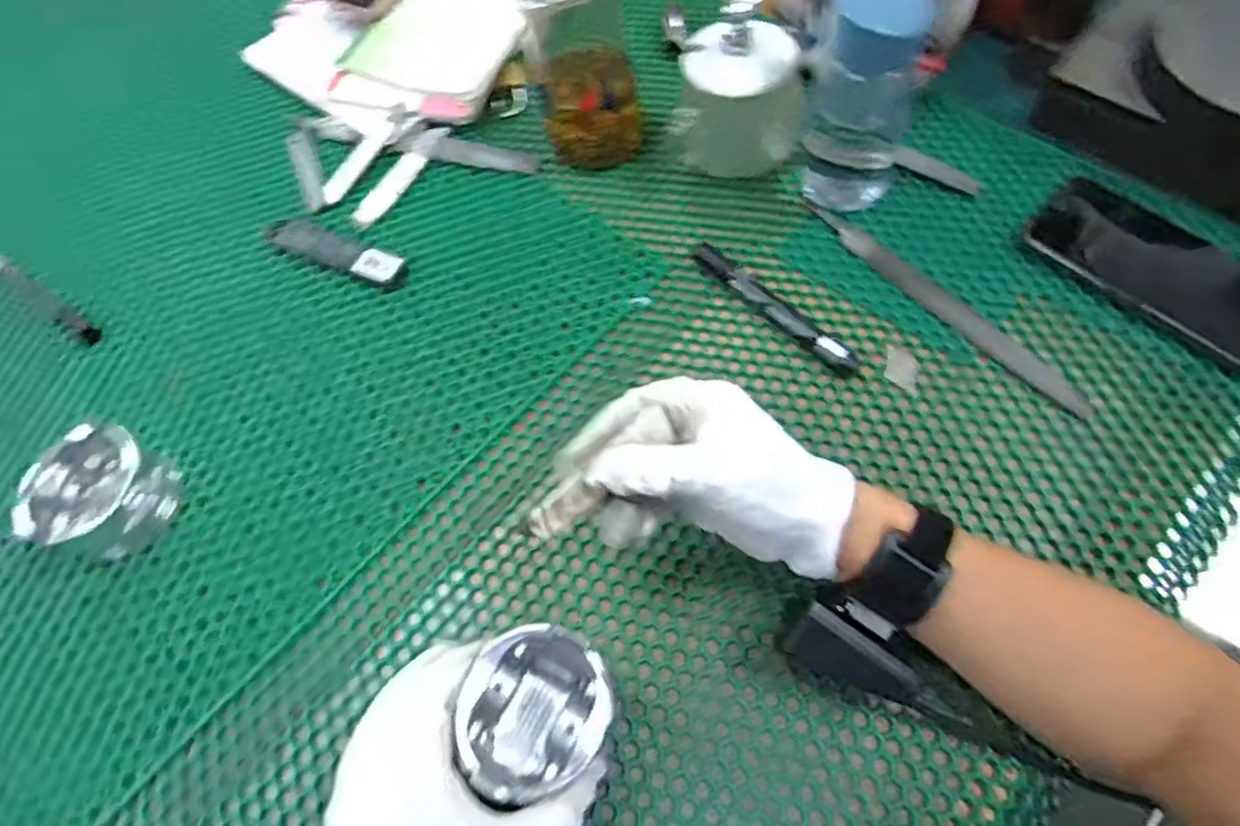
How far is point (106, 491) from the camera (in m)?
0.41
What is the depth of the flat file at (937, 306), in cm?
47.9
